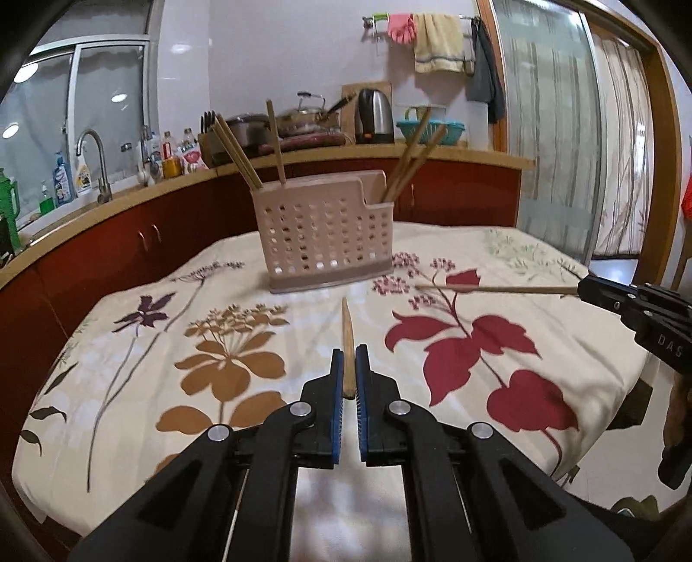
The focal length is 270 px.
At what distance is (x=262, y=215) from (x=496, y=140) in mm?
1198

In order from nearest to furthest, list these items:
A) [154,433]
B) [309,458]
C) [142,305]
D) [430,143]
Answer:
[309,458] < [154,433] < [430,143] < [142,305]

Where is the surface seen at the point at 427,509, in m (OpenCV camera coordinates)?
(0.017, 0.045, 0.039)

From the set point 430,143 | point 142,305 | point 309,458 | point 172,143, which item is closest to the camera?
point 309,458

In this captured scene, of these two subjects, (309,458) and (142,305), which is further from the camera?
(142,305)

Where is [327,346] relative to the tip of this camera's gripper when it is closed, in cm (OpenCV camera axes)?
(-2.0, 2.3, 13.5)

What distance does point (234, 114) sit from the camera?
1.28 metres

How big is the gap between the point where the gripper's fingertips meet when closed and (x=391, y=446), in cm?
6.7

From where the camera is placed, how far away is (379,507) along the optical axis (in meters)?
0.12

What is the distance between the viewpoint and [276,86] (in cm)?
113.8

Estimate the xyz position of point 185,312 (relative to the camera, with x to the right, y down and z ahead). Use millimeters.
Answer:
(-237, 32, 333)

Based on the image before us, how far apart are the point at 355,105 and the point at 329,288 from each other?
774 millimetres

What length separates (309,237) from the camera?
1.085 feet

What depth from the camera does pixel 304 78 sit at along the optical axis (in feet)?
3.55

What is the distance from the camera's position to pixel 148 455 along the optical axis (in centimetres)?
14.3

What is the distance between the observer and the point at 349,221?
0.33 metres

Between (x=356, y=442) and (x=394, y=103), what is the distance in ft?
4.48

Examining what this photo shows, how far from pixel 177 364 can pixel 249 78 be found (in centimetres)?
168.8

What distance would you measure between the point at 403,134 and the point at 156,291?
1.03m

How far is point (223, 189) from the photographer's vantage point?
0.94 meters

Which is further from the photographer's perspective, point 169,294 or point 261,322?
point 169,294

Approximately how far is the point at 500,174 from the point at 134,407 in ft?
3.00

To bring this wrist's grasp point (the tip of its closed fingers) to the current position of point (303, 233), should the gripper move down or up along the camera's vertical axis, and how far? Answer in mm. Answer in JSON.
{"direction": "up", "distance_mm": 107}

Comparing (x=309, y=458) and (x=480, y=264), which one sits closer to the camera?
(x=309, y=458)

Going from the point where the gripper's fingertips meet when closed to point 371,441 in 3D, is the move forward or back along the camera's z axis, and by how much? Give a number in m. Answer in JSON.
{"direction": "back", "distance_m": 0.064}

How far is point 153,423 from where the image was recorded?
0.17 metres

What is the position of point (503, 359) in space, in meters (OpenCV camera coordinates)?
(0.155, 0.068, 0.225)
